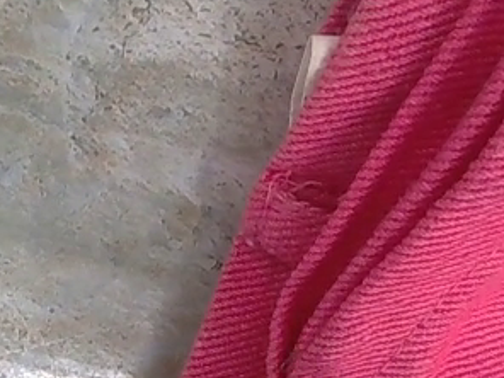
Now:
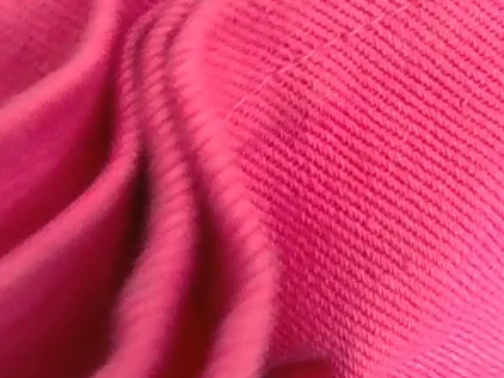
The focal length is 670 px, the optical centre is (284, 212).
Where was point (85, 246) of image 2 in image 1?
out of view
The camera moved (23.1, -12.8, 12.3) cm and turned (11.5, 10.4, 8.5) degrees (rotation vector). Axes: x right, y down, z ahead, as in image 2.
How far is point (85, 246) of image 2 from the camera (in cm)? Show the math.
Same point in image 1: out of view, so can't triangulate
Depth ≈ 8.8 cm
